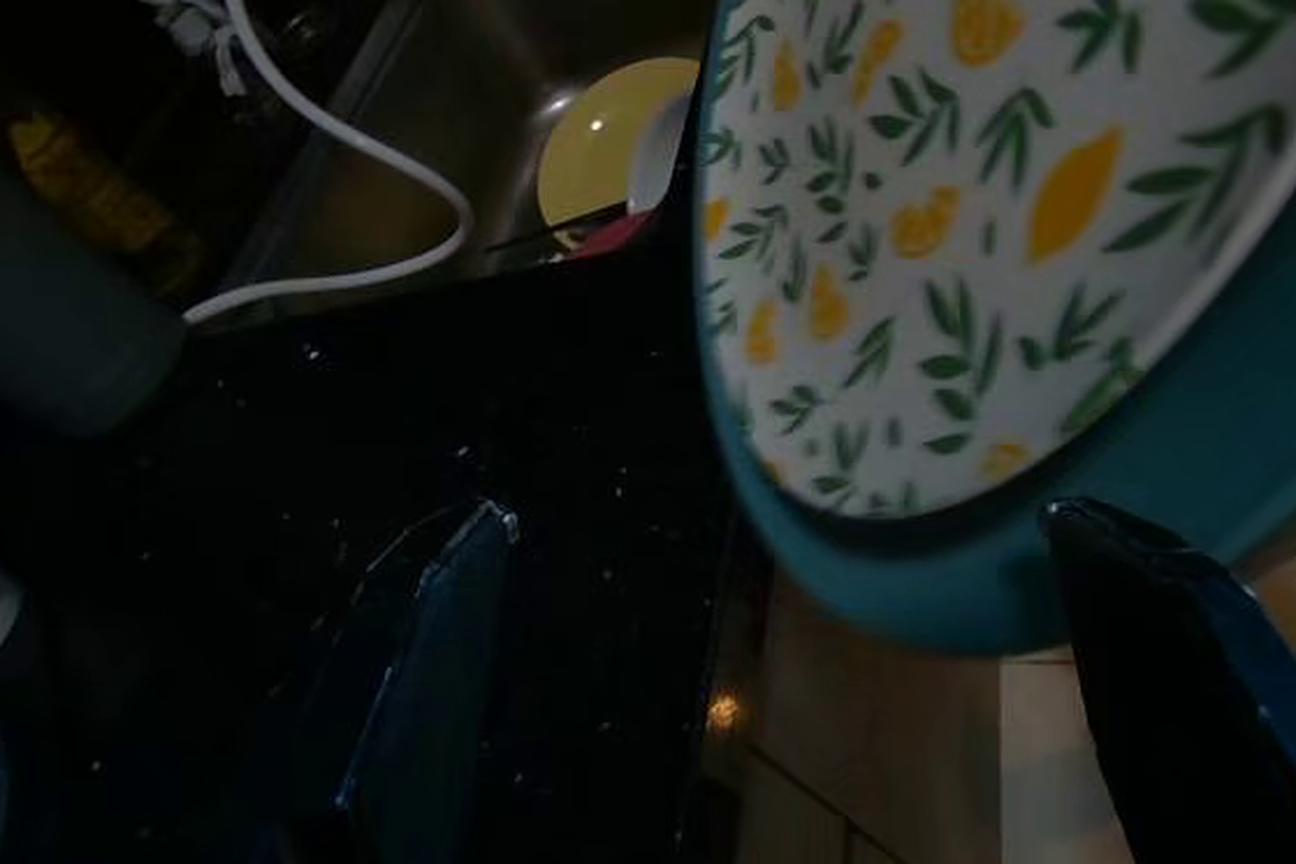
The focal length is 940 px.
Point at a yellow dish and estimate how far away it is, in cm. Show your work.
Pixel: (606, 142)
Endpoints: (553, 224), (651, 58)
Apparent span = sqrt((651 - 553)**2 + (224 - 58)**2) = 193 px
Actual span ~ 18.9 cm
Depth = focal length * actual span / apparent span = 940 * 18.9 / 193 = 92.1 cm
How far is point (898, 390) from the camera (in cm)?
17.0
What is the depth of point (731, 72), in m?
0.262
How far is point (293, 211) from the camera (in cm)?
72.7
